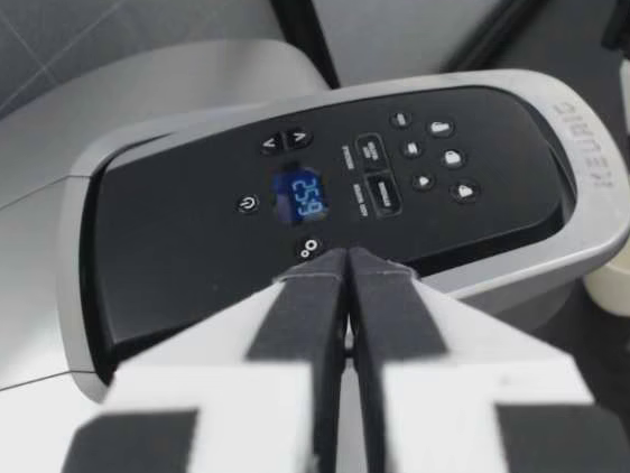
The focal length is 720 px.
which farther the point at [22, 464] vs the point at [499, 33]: the point at [499, 33]
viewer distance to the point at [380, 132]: 27.6 cm
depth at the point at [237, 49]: 34.1 cm
